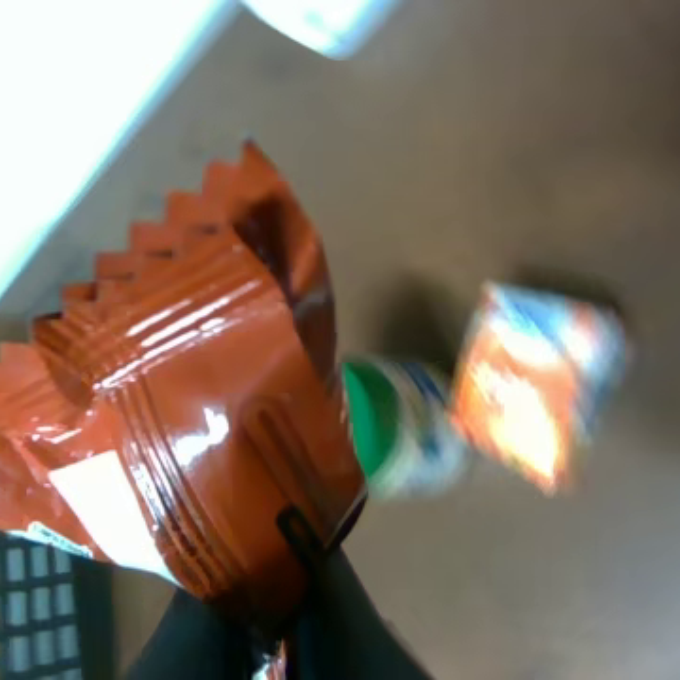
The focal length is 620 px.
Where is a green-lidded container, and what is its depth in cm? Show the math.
Pixel: (410, 452)
Opposite edges: (395, 362), (419, 495)
Size in the image = sqrt((419 - 395)**2 + (495 - 362)**2) = 135 px
Actual size ~ 6.7 cm
Depth = focal length * actual size / size in the image = 620 * 6.7 / 135 = 30.8 cm
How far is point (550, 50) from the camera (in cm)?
31.0
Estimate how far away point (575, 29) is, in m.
0.302
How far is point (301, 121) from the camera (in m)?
0.449
